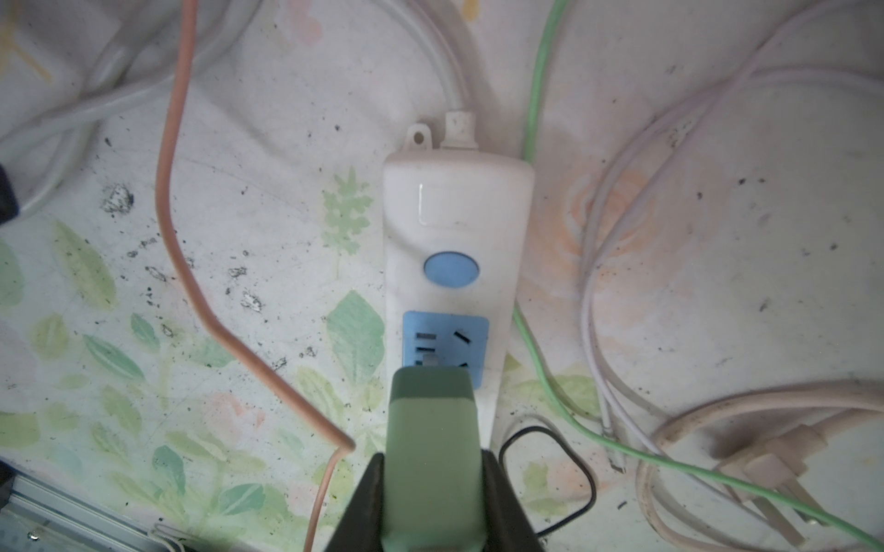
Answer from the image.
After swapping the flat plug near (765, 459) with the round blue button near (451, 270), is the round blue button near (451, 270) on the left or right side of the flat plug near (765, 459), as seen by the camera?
Right
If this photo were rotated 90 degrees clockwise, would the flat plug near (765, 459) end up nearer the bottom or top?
Bottom
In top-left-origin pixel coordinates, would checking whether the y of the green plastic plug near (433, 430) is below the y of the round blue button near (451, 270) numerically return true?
No
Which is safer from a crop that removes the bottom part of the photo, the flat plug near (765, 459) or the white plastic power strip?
The white plastic power strip
